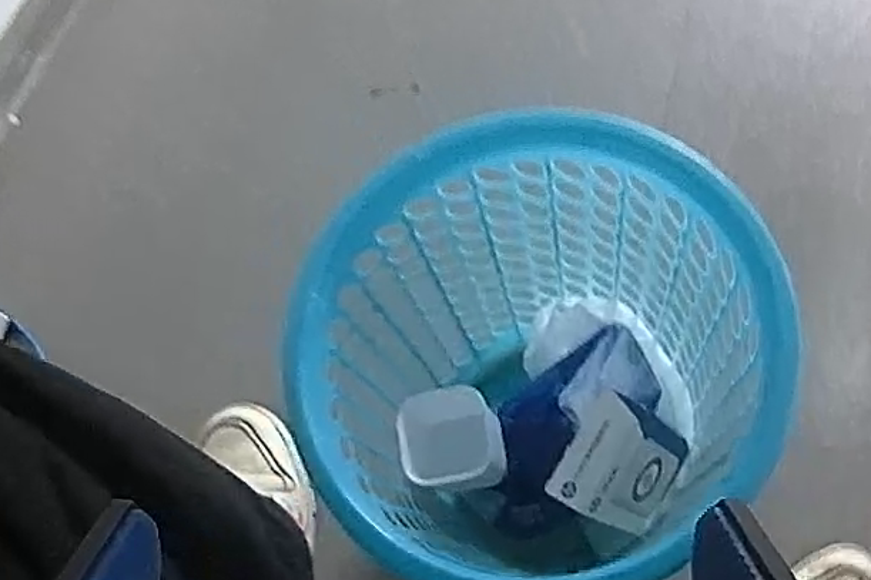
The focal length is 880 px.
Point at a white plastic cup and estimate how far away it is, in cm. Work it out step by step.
Position in the image: (448, 435)
Endpoints: (440, 387), (460, 495)
Size in the image = √((460 − 440)² + (495 − 387)²) = 110 px
Physical size ≈ 7.0 cm
Distance = focal length × physical size / size in the image = 880 × 7.0 / 110 = 56.0 cm
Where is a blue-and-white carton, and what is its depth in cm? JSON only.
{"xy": [616, 482], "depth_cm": 50.2}
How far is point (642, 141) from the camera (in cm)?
46.4
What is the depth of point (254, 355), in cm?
73.3
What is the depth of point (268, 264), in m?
0.766
